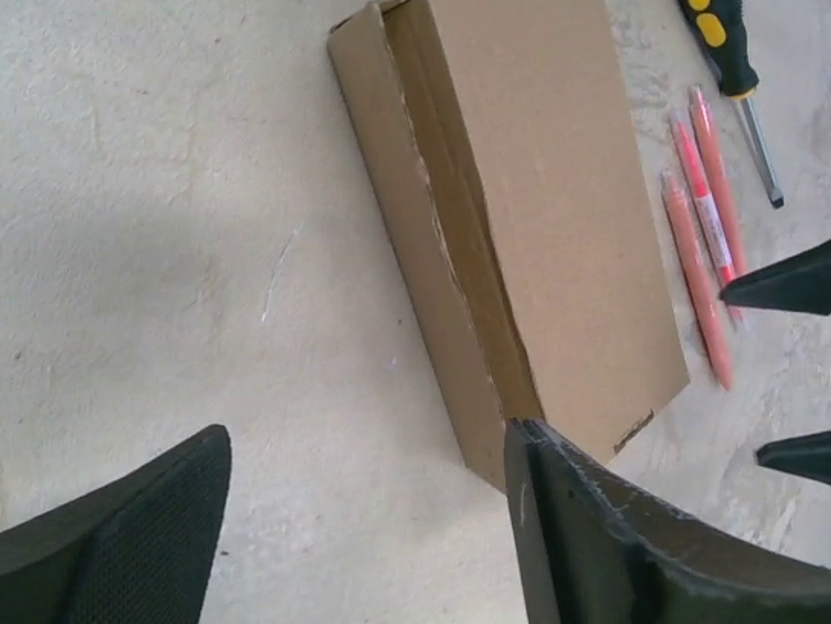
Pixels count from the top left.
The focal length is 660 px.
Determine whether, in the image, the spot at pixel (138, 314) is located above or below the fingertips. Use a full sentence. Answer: The spot at pixel (138, 314) appears above the fingertips in the image.
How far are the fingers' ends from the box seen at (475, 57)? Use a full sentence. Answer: The distance separating the box seen at (475, 57) from the fingertips is 4.8 inches.
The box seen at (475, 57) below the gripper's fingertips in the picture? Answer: No.
